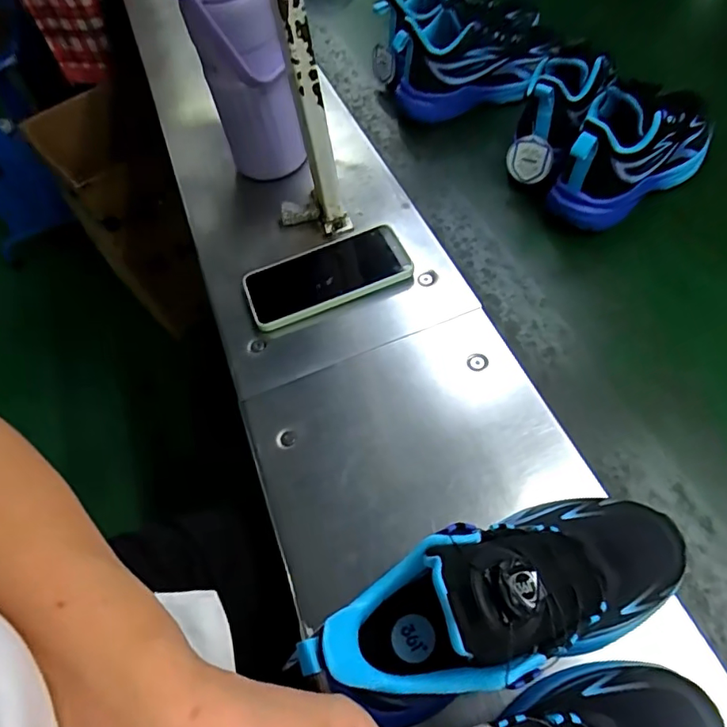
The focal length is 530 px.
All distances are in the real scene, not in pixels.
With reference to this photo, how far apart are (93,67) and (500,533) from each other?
146.3 cm

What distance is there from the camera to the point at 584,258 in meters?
0.564

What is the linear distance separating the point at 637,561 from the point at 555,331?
0.783 feet

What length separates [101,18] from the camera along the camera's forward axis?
1.170 metres

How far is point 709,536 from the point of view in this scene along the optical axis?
1.219 feet

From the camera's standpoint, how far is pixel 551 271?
1.844 ft

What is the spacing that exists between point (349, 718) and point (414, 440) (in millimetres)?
233

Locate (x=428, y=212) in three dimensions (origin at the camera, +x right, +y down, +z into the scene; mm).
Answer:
(75, -174, 613)

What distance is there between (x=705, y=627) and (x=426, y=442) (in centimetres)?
22.4

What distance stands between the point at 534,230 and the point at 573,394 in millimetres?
220

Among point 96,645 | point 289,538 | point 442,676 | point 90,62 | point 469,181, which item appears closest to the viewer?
point 96,645

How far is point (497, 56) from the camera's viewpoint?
2.124ft

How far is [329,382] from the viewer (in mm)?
470

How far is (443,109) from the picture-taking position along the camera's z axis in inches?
26.83

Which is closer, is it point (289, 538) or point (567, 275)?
point (289, 538)

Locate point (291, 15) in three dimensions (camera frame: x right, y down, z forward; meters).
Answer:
(-0.055, -0.266, 0.409)

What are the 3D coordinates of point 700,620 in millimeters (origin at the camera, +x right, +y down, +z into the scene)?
(226, 172, 347)

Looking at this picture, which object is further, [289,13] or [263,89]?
[263,89]

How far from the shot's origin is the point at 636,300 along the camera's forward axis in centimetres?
51.9

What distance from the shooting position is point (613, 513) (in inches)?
12.87

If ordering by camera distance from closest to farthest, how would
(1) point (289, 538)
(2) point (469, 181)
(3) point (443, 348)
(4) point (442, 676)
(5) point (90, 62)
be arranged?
(4) point (442, 676)
(1) point (289, 538)
(3) point (443, 348)
(2) point (469, 181)
(5) point (90, 62)

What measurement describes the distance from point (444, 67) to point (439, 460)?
488 mm

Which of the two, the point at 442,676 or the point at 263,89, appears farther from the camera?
the point at 263,89
